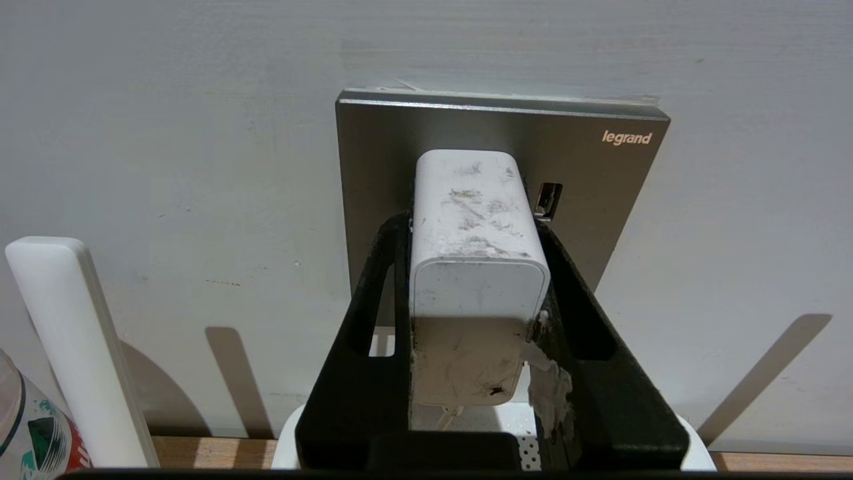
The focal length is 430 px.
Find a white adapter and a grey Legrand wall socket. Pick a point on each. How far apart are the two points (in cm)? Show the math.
White adapter: pixel (478, 275), depth ~ 9.2 cm
Grey Legrand wall socket: pixel (582, 145), depth ~ 11.3 cm
Difference in the image plane ~ 4.4 cm
Depth difference = 11.3 - 9.2 = 2.1 cm
Straight-line distance = sqrt(difference in the image plane**2 + depth difference**2) = sqrt(4.4**2 + 2.1**2) = 4.9 cm
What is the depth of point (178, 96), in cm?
11.5
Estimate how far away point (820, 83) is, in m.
0.11
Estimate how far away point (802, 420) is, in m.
0.22
